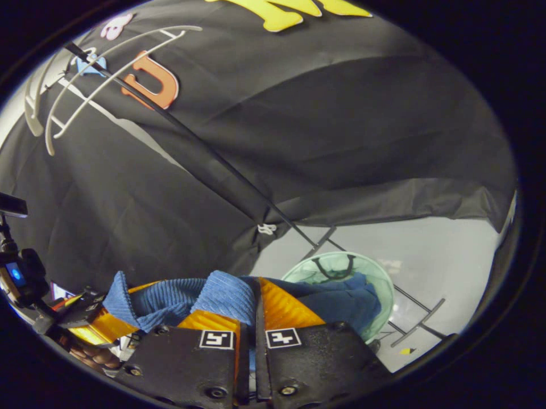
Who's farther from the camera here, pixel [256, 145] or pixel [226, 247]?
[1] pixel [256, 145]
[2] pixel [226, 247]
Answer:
[2] pixel [226, 247]
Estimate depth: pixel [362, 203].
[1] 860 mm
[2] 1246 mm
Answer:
[1] 860 mm
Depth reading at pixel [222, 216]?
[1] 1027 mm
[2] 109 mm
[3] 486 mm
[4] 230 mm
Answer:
[1] 1027 mm
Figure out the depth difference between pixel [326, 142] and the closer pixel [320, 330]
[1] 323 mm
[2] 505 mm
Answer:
[2] 505 mm
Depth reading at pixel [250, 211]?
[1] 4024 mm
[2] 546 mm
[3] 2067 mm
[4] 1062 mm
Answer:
[4] 1062 mm
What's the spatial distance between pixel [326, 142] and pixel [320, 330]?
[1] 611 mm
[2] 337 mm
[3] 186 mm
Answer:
[1] 611 mm
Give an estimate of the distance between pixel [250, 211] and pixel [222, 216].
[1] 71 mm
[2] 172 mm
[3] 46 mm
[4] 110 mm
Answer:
[2] 172 mm
